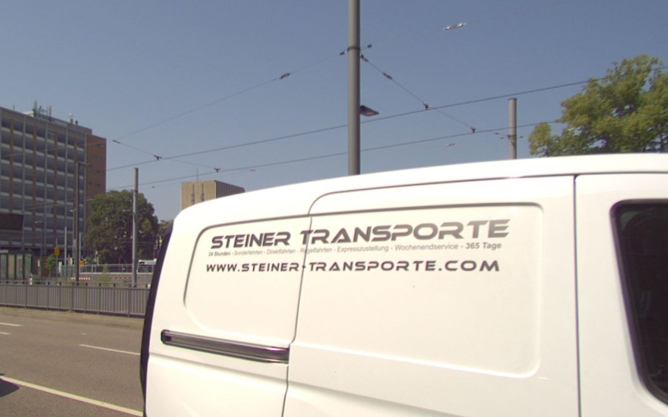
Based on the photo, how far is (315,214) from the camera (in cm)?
225

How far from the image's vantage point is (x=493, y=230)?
1.87 metres

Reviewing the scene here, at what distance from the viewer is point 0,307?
778 inches

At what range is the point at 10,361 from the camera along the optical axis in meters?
8.66

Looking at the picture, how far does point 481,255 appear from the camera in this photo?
1783 millimetres

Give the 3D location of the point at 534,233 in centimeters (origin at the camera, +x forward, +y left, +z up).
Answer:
(176, -54, -7)

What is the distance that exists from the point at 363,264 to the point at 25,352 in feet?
31.6

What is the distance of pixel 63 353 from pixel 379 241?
9589mm

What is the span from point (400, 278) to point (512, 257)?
15.1 inches

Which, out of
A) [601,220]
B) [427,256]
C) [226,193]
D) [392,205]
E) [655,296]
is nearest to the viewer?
[655,296]

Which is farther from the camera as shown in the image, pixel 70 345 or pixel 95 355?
pixel 70 345

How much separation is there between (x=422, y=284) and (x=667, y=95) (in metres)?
0.76

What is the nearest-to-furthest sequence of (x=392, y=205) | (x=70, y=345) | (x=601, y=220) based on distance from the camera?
(x=601, y=220) < (x=392, y=205) < (x=70, y=345)

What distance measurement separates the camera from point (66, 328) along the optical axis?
49.6 feet

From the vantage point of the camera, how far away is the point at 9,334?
12.8 m

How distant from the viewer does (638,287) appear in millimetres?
1562

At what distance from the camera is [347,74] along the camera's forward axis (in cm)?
225

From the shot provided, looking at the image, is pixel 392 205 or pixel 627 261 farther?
pixel 392 205

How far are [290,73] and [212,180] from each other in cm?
57

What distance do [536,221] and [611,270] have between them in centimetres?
25

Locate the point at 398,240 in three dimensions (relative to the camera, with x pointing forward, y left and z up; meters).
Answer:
(1.95, -0.20, -0.10)

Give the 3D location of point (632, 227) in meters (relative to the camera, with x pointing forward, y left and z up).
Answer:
(1.69, -0.76, -0.05)

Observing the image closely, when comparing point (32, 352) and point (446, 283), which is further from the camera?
point (32, 352)
